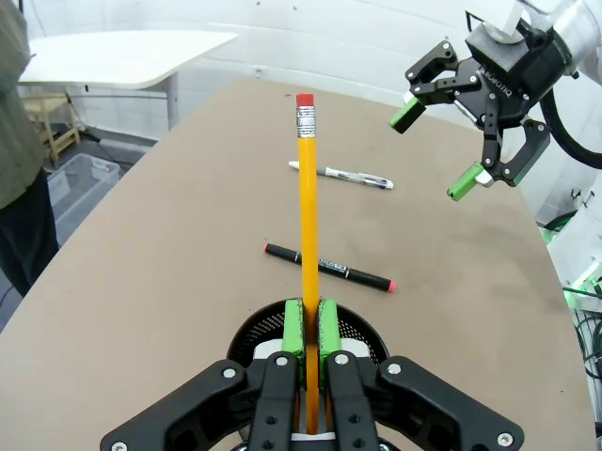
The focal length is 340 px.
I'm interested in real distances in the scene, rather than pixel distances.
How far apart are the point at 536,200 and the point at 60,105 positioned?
10.272 feet

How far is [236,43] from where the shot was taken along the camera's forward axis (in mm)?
1485

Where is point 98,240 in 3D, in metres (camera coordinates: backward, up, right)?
(-0.318, -0.010, -0.214)

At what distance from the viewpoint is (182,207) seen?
0.37 m

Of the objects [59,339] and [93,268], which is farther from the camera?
[93,268]

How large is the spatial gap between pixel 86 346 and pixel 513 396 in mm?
377

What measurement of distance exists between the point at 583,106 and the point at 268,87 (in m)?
1.55

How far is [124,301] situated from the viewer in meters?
0.27

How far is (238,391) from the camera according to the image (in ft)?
0.30

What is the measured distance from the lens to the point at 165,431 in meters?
0.07

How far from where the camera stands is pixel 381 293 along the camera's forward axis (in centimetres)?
31.5

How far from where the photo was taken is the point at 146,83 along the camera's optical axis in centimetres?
64.6

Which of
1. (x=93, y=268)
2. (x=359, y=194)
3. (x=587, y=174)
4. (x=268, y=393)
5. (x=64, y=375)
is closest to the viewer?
(x=268, y=393)

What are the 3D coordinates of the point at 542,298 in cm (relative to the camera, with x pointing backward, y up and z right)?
(-33.1, -8.2, 29.0)

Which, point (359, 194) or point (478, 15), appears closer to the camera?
point (478, 15)

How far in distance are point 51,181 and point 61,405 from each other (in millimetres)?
1761

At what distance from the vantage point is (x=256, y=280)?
31.0cm

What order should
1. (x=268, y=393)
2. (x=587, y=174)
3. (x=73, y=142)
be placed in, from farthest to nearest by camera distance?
1. (x=73, y=142)
2. (x=587, y=174)
3. (x=268, y=393)

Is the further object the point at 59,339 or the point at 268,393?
the point at 59,339

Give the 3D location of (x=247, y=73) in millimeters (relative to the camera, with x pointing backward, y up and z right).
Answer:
(-1582, 790, -264)

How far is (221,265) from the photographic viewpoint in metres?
0.32

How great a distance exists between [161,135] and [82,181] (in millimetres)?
580
